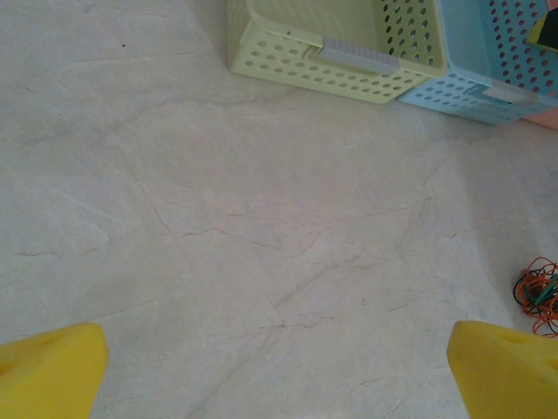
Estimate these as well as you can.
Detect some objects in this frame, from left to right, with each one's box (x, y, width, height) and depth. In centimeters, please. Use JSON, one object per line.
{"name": "light green plastic basket", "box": [228, 0, 218, 103], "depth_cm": 29.3}
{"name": "blue plastic basket", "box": [398, 0, 160, 125], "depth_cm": 49.3}
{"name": "tangled wire bundle", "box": [514, 257, 44, 81], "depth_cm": 42.3}
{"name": "pink plastic basket", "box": [525, 108, 33, 22], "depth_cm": 49.5}

